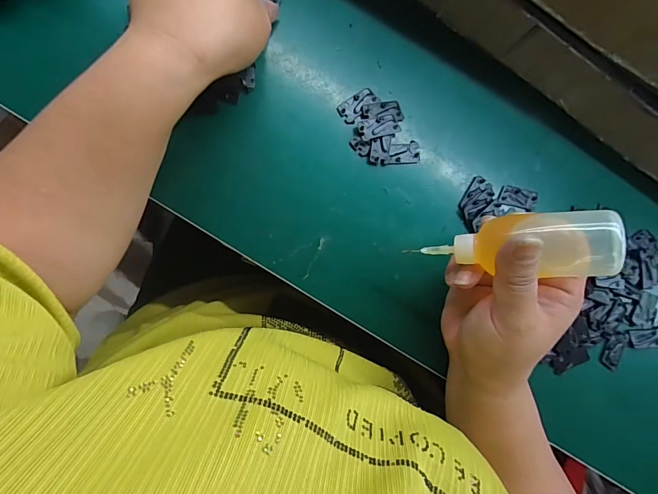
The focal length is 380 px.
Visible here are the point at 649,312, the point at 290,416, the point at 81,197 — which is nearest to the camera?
the point at 290,416

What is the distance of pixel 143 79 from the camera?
0.665 feet

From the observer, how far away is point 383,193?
325 mm

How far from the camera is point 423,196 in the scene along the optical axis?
1.088 feet

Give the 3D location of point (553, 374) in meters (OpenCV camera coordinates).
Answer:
(0.196, 0.112, 0.346)

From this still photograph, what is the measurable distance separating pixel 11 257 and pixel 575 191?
1.441 feet

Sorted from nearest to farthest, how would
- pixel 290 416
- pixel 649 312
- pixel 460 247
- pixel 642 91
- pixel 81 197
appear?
pixel 290 416 < pixel 81 197 < pixel 460 247 < pixel 642 91 < pixel 649 312

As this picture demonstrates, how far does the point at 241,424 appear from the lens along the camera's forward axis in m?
0.173

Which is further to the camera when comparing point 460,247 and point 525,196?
point 525,196

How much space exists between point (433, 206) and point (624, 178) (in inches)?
7.08

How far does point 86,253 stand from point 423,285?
25.3 cm

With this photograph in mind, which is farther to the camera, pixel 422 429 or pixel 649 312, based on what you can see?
pixel 649 312

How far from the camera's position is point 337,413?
206 mm

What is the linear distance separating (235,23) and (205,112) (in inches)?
3.60

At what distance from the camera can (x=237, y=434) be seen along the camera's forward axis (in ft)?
0.549

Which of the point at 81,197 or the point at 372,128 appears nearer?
the point at 81,197

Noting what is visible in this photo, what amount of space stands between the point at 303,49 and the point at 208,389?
0.271 m

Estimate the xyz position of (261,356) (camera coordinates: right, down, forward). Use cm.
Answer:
(-3.9, 6.3, 21.6)

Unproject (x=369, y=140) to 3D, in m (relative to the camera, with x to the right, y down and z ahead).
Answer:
(0.032, -0.088, 0.316)

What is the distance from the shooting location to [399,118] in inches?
12.68

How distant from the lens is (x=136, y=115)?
20.6 centimetres

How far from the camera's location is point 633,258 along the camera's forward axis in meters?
0.355

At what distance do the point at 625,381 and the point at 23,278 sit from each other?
0.484 m
